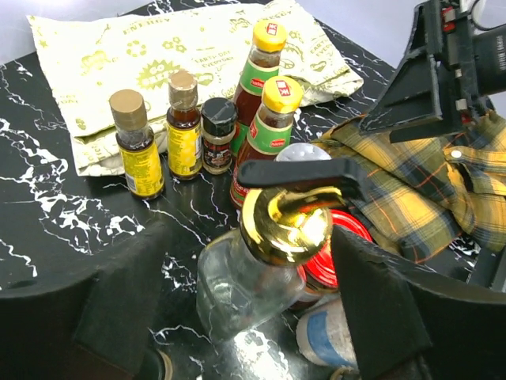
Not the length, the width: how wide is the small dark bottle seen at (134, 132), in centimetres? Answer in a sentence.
The real-world width of the small dark bottle seen at (134, 132) is close to 3.4 centimetres.

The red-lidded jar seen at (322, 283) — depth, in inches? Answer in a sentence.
Along the camera's viewing axis, the red-lidded jar seen at (322, 283) is 9.7 inches out.

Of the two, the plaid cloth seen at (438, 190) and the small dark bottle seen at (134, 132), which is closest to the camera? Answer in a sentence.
Weighing the plaid cloth seen at (438, 190) against the small dark bottle seen at (134, 132) for camera distance, the nearer is the small dark bottle.

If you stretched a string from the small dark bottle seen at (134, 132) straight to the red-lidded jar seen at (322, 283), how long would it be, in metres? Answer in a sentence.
The actual distance between the small dark bottle seen at (134, 132) and the red-lidded jar seen at (322, 283) is close to 0.213 metres.

